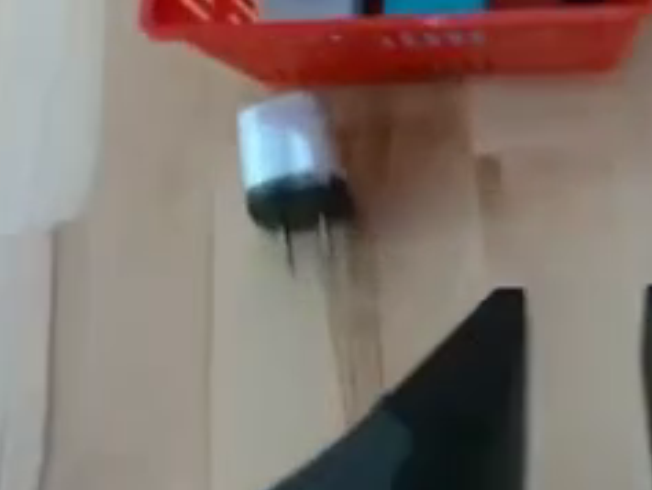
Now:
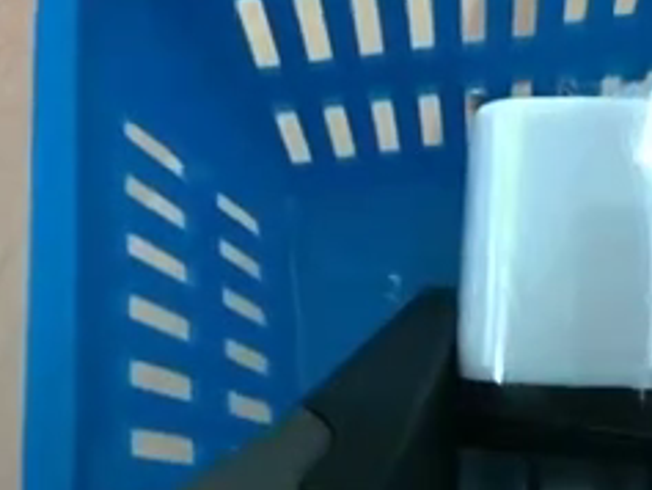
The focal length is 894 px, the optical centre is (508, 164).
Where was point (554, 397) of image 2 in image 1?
moved
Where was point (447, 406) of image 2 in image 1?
on the gripper
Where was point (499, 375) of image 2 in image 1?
moved
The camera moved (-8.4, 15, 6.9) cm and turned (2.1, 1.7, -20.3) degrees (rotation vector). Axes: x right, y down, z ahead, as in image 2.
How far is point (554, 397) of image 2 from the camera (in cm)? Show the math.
In image 1: it moved, so can't triangulate
Depth by eye: about 8.2 cm
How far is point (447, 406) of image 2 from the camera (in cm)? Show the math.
In image 1: it moves with the camera, so can't triangulate
Depth by eye: about 8.3 cm
